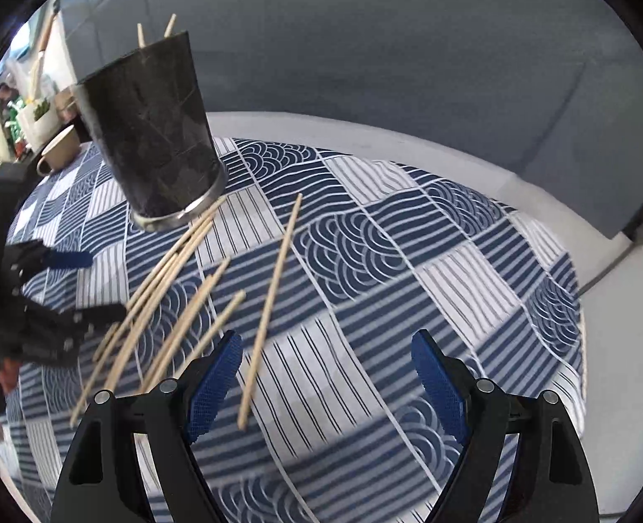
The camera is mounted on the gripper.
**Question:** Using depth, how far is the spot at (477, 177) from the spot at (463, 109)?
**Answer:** A straight line from the spot at (477, 177) to the spot at (463, 109) would be 9.4 centimeters long.

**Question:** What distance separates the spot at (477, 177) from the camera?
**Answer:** The range from the camera to the spot at (477, 177) is 27.8 centimeters.

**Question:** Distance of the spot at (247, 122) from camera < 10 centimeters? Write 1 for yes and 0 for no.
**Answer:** 0

